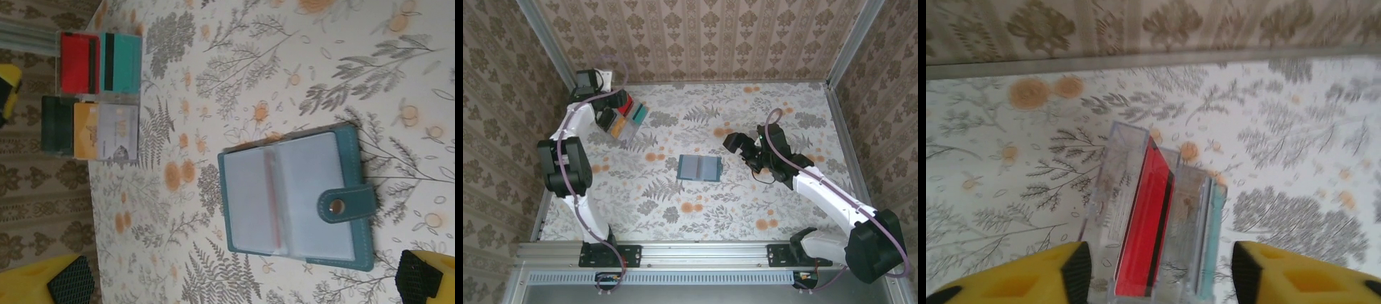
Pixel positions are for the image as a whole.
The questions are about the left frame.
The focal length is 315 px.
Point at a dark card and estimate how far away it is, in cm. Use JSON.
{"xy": [58, 125], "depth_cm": 49.5}
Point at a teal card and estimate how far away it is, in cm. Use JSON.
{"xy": [125, 61], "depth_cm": 47.9}
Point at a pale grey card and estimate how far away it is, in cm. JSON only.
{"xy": [118, 130], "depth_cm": 48.9}
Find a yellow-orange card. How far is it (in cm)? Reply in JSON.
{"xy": [86, 129], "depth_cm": 48.1}
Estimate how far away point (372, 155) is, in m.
0.222
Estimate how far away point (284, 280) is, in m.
0.285
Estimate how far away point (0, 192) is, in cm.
63.3
